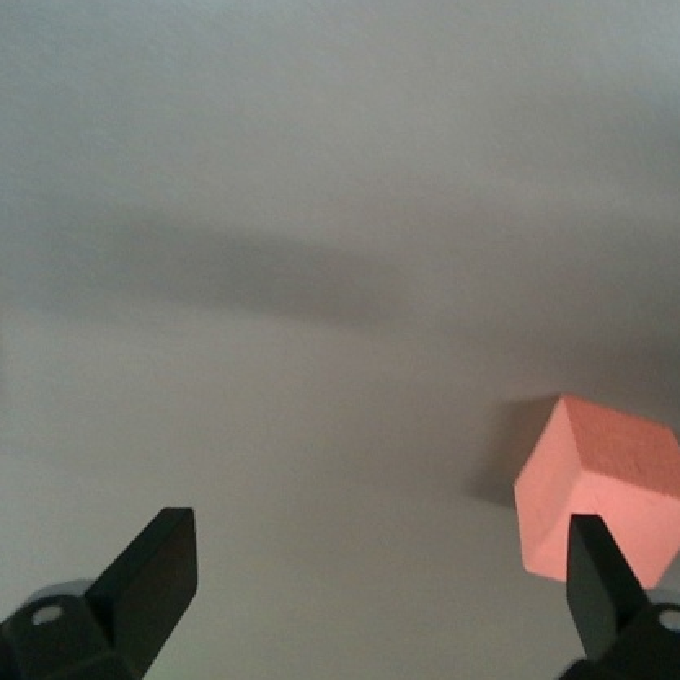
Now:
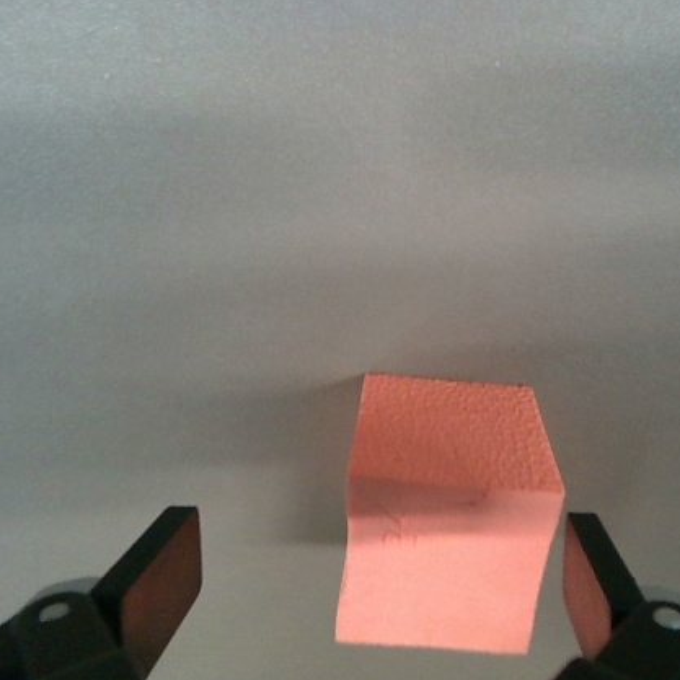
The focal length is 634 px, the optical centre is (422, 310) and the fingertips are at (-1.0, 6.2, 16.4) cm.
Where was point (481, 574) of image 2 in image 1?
[642, 548]
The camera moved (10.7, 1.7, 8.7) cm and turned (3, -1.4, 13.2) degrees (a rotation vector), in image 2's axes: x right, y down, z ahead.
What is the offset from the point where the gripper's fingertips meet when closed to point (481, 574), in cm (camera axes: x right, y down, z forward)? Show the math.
In image 1: (642, 548)
Lens distortion: small
Without the rotation = (642, 548) rotated by (-3, 1.4, -13.2) degrees = (718, 528)
Shift in x = 718 - 481 = 237 px
Pixels from centre = 718 - 422 = 296 px
Depth = (focal length * move right - pixels from centre * move ahead) / shift = (634 * 10.7 - 296 * 8.7) / 237 = (6783.8 - 2575.2) / 237 = 4208.6 / 237 = 17.8 cm
Right of the camera = (x - centre x) * depth / focal length = (481 - 422) * 17.8 / 634 = 1.7 cm
Down from the camera = (y - centre y) * depth / focal length = (574 - 310) * 17.8 / 634 = 7.4 cm
Offset = (right, down, depth) - fingertips = (1.7, 7.4, 17.8) - (-1.0, 6.2, 16.4) = (2.7, 1.2, 1.4) cm
Between the fingers? maybe
